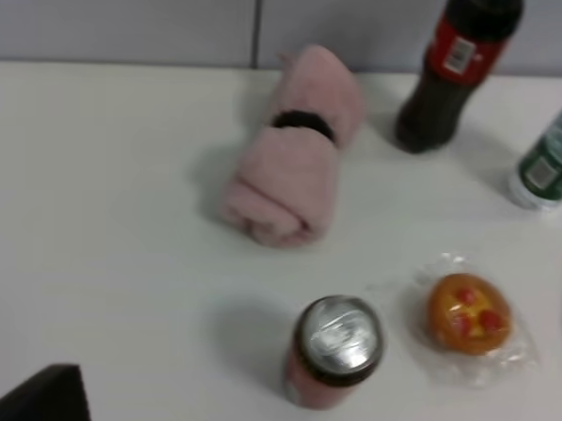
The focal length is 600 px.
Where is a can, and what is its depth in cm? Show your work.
Position in the image: (336, 351)
Endpoints: (291, 342), (377, 365)
Apparent span = √((377 − 291)² + (365 − 342)²) = 89 px
Physical span ≈ 5.8 cm
Depth = focal length × physical span ÷ apparent span = 600 × 5.8 ÷ 89 = 39.1 cm
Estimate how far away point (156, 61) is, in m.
0.605
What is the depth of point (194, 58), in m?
0.605
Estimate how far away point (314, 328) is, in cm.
39.2
